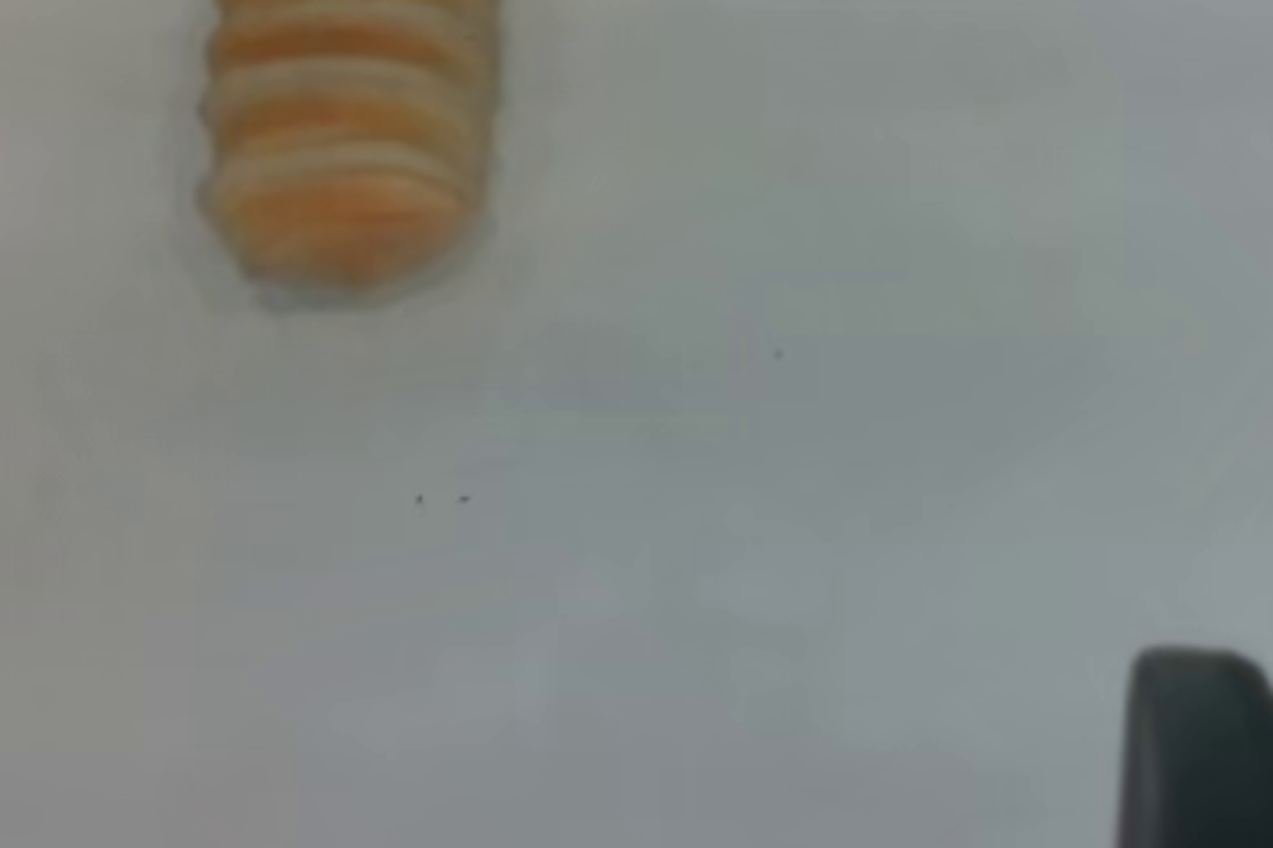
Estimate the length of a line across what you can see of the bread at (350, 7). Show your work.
True span ≈ 6.4 cm
Edge pixels: (217, 5), (499, 10)
Span in the image = sqrt((499 - 217)^2 + (10 - 5)^2) = 282 px
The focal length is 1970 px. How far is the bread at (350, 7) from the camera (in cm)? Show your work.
Depth = focal length * true span / span in the image = 1970 * 6.4 / 282 = 44.7 cm
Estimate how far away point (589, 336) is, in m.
0.46
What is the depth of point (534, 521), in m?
0.43
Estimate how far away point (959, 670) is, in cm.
42.4
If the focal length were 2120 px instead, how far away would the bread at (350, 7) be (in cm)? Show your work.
Depth = focal length * true span / span in the image = 2120 * 6.4 / 282 = 48.1 cm
